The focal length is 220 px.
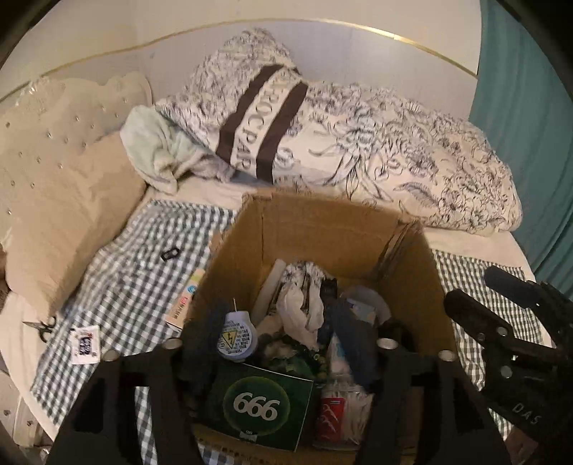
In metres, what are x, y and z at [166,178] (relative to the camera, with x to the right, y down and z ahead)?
(-0.280, -0.169, 0.488)

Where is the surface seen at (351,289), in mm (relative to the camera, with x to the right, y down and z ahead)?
(107, 64, 305)

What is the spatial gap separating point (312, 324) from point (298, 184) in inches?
11.51

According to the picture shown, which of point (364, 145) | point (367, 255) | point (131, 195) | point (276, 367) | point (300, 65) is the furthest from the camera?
point (300, 65)

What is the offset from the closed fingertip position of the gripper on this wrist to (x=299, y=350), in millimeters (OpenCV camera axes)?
(25, 86, 103)

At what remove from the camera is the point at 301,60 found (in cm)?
80.5

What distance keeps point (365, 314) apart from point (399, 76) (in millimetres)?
1134

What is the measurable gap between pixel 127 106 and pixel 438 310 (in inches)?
62.02

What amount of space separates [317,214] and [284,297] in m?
0.111

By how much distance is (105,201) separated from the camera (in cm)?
36.7

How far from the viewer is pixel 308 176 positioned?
1.385ft

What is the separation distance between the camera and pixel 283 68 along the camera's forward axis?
1.404 ft

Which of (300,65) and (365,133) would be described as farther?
(300,65)

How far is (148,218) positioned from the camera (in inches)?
17.09

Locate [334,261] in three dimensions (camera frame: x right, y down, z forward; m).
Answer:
(0.086, 0.024, 0.328)

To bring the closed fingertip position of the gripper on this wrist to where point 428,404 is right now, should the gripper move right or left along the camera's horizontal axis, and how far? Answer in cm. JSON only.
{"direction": "right", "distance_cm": 4.9}

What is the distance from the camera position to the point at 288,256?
1.114 feet

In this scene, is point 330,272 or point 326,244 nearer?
point 326,244

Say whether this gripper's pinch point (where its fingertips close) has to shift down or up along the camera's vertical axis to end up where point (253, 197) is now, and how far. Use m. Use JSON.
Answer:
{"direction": "up", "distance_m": 0.092}

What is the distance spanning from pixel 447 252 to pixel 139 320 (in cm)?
63.4

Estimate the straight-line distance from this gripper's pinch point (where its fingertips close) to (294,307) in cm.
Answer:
12.3

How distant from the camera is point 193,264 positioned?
0.359 meters

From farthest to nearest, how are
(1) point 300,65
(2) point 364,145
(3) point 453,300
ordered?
(1) point 300,65 > (2) point 364,145 > (3) point 453,300

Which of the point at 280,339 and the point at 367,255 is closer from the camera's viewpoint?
the point at 280,339

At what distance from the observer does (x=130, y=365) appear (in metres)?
0.061

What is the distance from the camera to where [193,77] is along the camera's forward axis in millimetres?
658

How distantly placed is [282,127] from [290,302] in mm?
336
